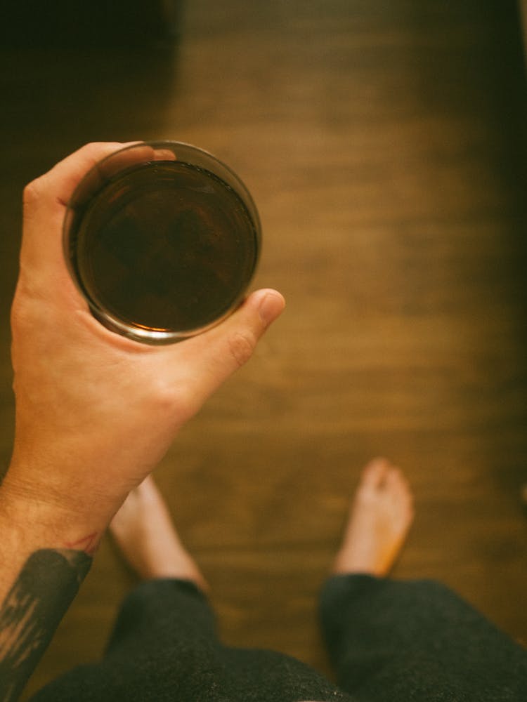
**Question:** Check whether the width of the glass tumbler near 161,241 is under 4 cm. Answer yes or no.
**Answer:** no

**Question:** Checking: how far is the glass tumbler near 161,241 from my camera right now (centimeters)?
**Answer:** 33.7 cm

